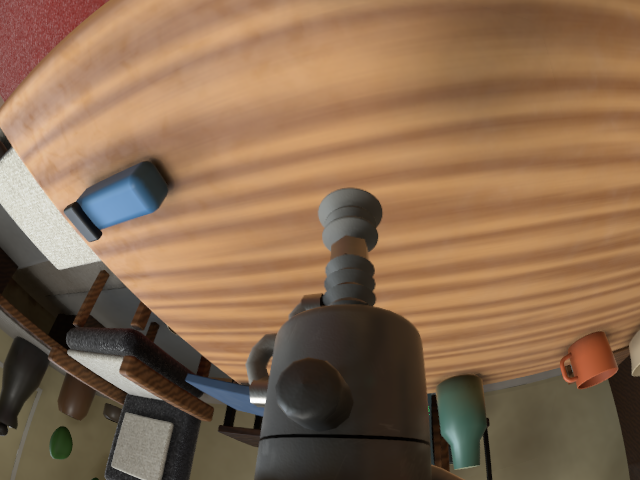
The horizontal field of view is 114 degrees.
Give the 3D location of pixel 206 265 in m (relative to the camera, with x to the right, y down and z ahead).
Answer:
(-0.158, 0.035, 0.428)

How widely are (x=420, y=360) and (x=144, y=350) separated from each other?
161.4 centimetres

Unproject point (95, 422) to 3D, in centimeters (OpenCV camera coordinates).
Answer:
(-266.5, 216.6, 273.8)

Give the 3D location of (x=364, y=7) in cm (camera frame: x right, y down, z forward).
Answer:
(3.4, -17.5, 19.8)

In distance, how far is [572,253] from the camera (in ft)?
1.18

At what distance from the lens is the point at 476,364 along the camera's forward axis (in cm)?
61.7

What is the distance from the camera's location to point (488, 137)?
264 mm

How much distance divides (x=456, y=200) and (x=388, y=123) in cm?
11.7

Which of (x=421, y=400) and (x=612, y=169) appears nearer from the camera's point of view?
(x=421, y=400)

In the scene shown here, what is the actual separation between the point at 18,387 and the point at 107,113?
2.86 metres

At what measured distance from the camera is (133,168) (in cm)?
29.2

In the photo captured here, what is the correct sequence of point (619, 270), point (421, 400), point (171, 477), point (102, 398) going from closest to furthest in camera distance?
point (421, 400), point (619, 270), point (171, 477), point (102, 398)

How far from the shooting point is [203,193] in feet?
1.11

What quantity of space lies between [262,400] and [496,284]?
1.424ft

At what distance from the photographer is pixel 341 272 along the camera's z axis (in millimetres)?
95

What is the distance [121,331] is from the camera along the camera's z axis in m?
1.32

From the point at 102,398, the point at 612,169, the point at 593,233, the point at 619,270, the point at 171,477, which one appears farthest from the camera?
the point at 102,398

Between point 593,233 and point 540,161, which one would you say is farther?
point 593,233

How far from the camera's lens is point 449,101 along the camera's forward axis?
0.25 metres

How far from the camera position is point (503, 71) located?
0.713 feet

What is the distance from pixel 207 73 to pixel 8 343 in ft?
11.88

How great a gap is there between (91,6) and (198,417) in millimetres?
1984

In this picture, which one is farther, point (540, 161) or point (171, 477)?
point (171, 477)
